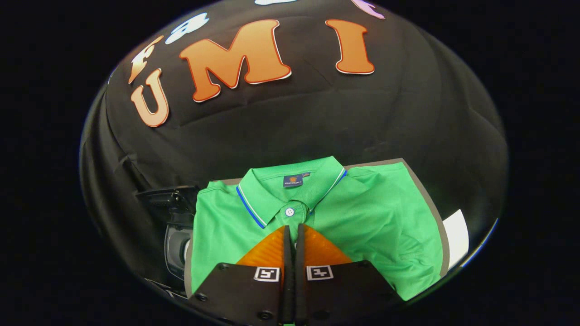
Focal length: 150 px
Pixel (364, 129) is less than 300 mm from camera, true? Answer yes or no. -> No.
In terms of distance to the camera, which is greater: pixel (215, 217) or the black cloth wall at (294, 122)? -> black cloth wall at (294, 122)
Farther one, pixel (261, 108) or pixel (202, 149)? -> pixel (202, 149)
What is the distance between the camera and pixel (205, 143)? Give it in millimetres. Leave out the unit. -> 585
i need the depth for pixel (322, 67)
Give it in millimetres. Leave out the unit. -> 408
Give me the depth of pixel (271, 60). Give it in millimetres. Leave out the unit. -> 379
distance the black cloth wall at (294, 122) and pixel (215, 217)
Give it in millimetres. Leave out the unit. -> 488
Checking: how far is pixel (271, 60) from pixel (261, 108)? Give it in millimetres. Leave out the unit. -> 225
